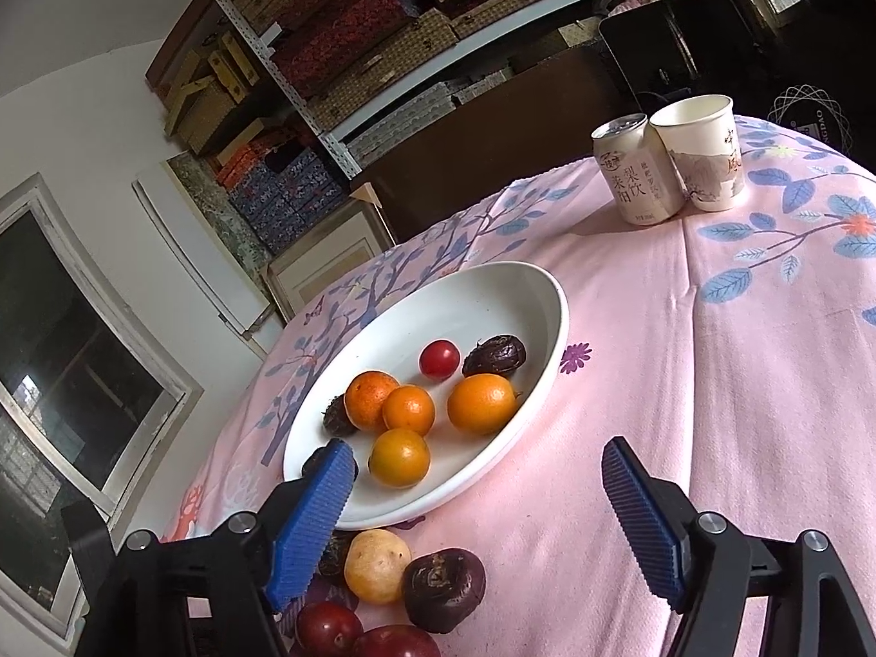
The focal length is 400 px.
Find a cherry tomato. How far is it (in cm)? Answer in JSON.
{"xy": [439, 361], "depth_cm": 29.3}
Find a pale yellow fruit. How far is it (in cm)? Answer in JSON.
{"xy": [378, 558], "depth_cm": 17.5}
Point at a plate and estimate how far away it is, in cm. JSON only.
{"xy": [471, 305], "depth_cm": 36.4}
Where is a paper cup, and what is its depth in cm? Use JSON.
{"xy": [696, 129], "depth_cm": 22.5}
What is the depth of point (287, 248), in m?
1.390
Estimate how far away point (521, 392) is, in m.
0.242
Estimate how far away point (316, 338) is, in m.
0.585
